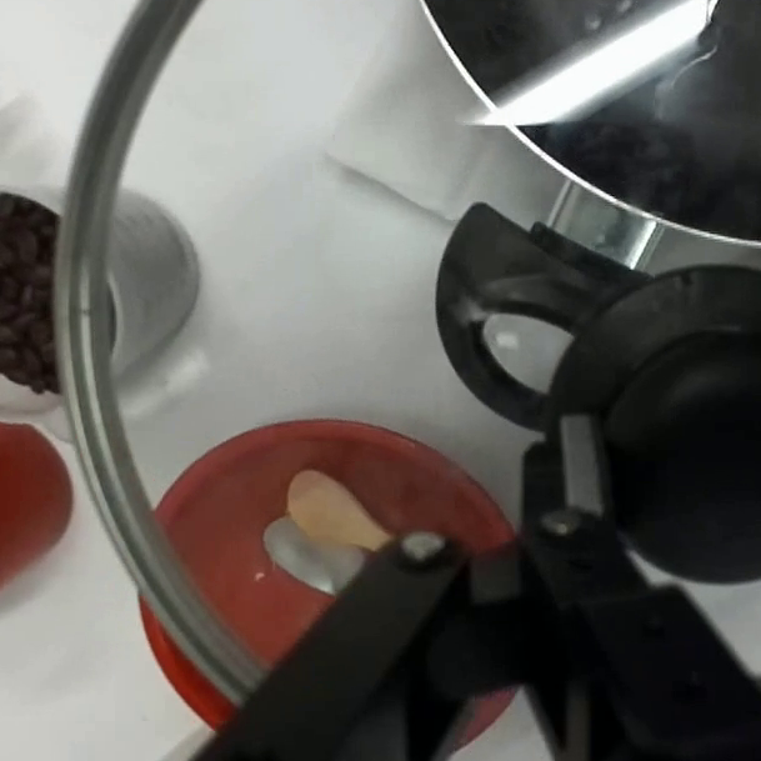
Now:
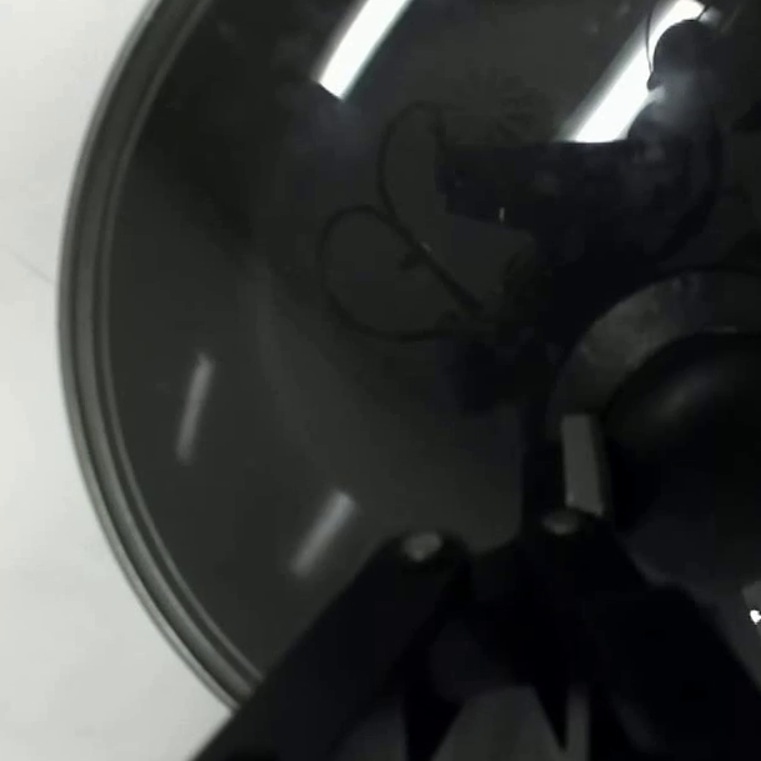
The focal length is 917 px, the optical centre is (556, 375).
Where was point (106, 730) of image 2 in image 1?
[209, 109]
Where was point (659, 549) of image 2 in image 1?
moved
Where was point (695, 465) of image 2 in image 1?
moved
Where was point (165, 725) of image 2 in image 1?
[256, 128]
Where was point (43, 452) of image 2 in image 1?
out of view
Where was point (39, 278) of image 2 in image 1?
out of view
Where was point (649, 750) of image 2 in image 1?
on the gripper
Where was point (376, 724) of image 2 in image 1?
on the gripper
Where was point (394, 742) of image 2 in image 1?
on the gripper
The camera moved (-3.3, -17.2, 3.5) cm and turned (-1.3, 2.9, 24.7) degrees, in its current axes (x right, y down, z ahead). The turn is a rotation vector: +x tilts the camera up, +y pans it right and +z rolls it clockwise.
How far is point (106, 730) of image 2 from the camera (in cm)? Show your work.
In image 1: (209, 109)
Lens distortion: small
Corrected for the turn = (209, 109) rotated by (1.3, -2.9, -24.7) degrees = (67, 265)
Parallax in y = 265 - 730 = -465 px
Pixels from centre = 265 - 375 = -110 px
Depth = (focal length * move down - pixels from centre * move ahead) / parallax = (917 * (-17.2) - (-110) * 3.5) / (-465) = (-15772.4 - (-385)) / (-465) = -15387.4 / (-465) = 33.1 cm
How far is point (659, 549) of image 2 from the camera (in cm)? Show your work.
In image 1: it moved, so can't triangulate
Depth ~ 15.7 cm
